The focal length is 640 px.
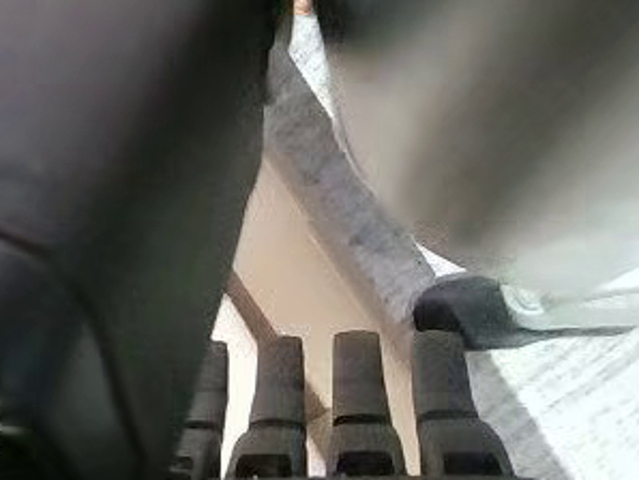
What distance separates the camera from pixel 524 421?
2.188ft

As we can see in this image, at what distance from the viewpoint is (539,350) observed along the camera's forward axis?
0.672 meters

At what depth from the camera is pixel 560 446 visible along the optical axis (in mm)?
651

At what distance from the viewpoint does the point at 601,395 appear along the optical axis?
2.135 ft

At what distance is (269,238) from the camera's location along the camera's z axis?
1.422ft

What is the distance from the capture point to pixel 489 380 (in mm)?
680
